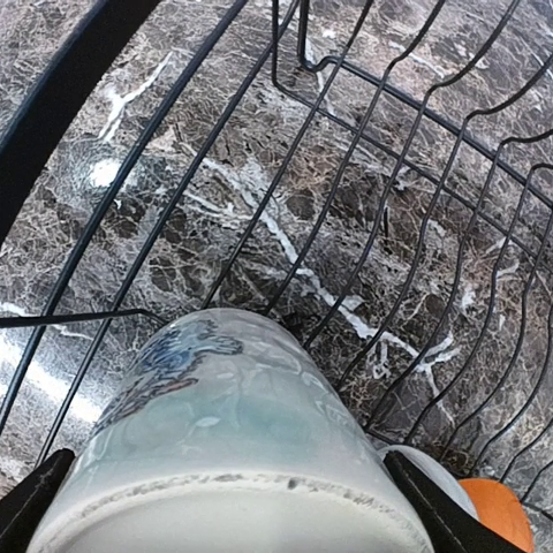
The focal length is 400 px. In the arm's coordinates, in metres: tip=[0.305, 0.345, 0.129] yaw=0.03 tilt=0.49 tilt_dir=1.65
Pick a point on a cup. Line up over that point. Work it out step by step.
Cup: pixel (226, 446)
Spot straight below the gripper: (233, 383)
Offset right in the image ≈ 0.001 m
Offset up in the image ≈ 0.024 m, after correcting for the viewing angle (in raw pixels, the point is below the landing spot)
Image right, in the arm's axes = (cos(yaw), sin(yaw)) = (cos(0.03), sin(0.03)) = (1.000, 0.030)
Image up, in the arm's axes = (-sin(yaw), cos(yaw)) = (-0.030, 1.000)
Move = offset right × image right + offset up × image up = 0.001 × (1.000, 0.030) + 0.024 × (-0.030, 1.000) = (0.000, 0.024) m
Target = tip + move = (0.305, 0.345) + (0.000, 0.024) = (0.305, 0.369) m
Distance to move = √(0.000² + 0.024²) = 0.024 m
Lined up before the move (within 0.02 m)? 0.024 ≥ 0.02, so no
